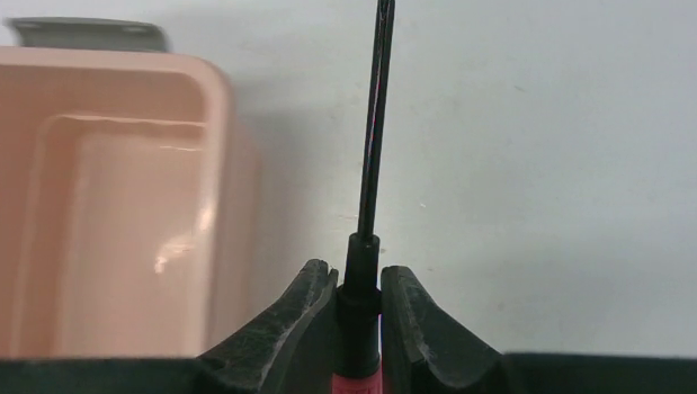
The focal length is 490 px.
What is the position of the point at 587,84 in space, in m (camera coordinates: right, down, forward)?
(0.198, -0.093, 0.396)

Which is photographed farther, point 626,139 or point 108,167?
point 108,167

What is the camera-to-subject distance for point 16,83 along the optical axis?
33.2cm

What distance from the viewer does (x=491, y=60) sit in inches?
16.04

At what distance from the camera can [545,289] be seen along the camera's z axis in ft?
1.270

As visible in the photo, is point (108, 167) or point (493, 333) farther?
point (108, 167)

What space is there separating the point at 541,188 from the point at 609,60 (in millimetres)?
121

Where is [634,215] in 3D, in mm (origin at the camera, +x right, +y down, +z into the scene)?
(231, 15, 383)

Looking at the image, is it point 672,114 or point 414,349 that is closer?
point 414,349

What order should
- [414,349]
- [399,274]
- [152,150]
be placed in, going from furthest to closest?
[152,150]
[399,274]
[414,349]

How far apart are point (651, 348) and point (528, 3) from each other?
0.298 metres

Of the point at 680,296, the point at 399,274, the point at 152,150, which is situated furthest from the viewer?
the point at 152,150

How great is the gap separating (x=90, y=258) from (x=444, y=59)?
1.150 ft

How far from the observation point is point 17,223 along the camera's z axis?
0.388 meters

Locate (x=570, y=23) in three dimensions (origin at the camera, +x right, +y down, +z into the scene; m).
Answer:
(0.186, -0.145, 0.401)

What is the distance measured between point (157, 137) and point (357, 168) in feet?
0.571

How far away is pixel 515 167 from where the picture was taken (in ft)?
1.306

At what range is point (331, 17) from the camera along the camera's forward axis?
42.8cm

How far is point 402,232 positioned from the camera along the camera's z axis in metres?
0.406

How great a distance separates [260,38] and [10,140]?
21.1 cm

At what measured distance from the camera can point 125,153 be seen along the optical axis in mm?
434

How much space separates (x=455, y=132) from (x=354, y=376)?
0.307m

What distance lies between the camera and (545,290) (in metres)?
0.387
